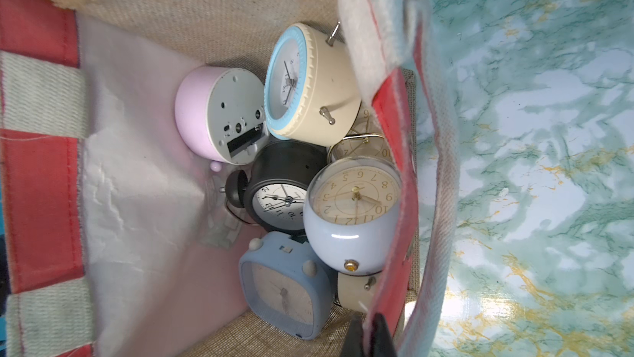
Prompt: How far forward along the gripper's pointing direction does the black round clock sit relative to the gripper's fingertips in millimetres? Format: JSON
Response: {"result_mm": 159}

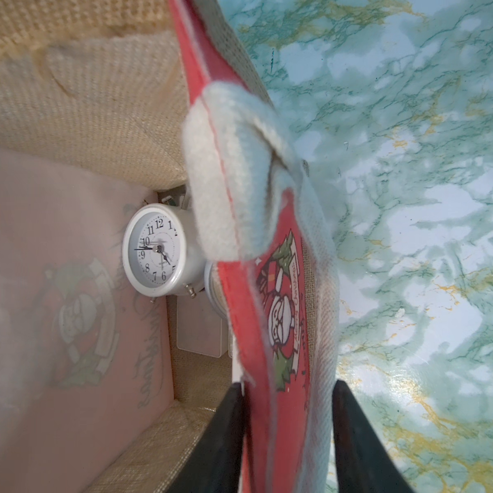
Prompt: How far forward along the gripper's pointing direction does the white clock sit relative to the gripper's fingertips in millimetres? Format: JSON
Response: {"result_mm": 156}

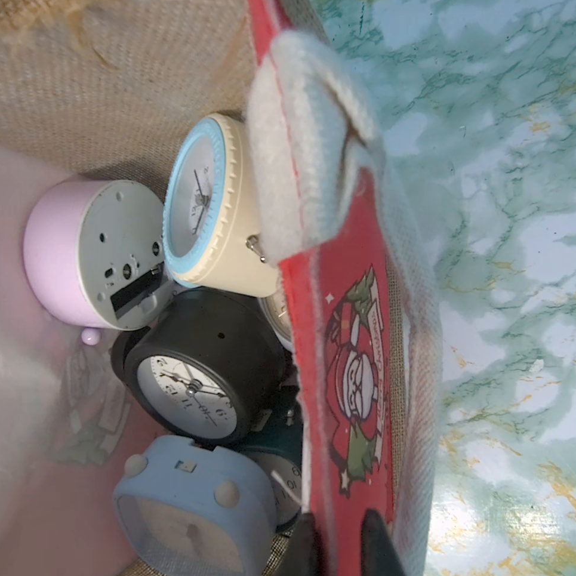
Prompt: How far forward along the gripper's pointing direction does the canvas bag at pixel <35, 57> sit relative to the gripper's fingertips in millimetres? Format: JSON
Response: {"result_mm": 88}

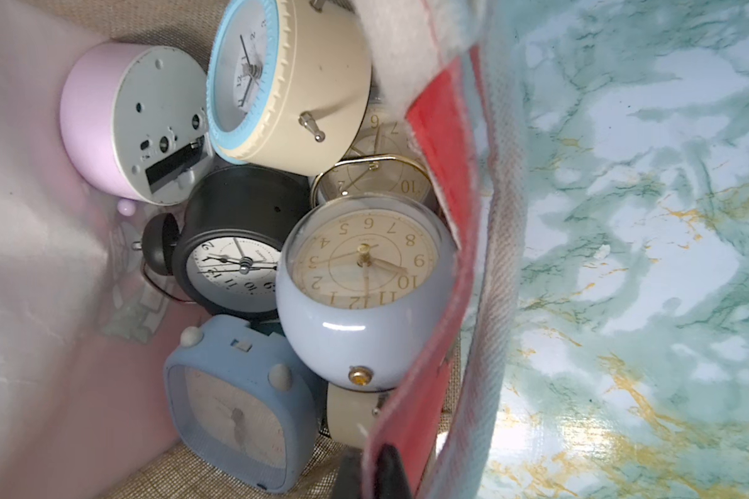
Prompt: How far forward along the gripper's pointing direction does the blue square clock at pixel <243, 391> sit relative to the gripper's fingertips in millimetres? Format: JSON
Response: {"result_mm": 97}

